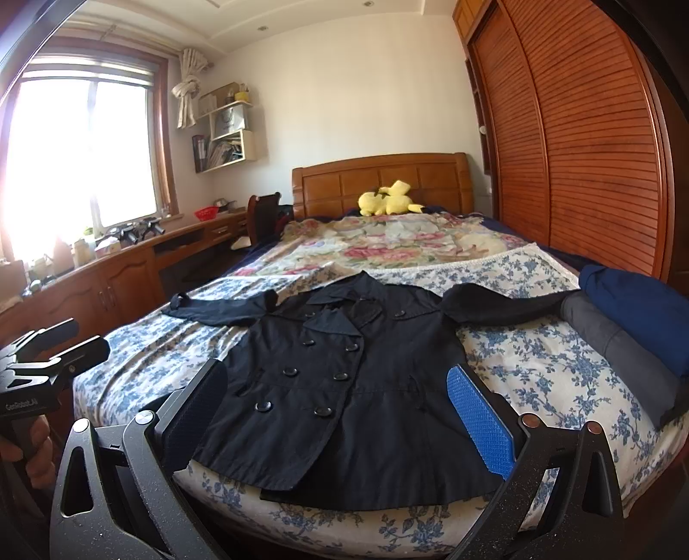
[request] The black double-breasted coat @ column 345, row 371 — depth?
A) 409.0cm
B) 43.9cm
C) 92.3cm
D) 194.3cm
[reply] B) 43.9cm
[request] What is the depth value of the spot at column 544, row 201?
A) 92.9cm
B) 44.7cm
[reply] A) 92.9cm
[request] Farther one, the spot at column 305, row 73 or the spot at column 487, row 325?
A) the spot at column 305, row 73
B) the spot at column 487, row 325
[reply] A) the spot at column 305, row 73
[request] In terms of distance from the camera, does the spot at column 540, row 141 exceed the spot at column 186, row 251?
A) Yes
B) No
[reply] B) No
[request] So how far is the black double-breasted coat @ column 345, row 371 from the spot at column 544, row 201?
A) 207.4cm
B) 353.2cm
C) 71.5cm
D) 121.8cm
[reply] D) 121.8cm
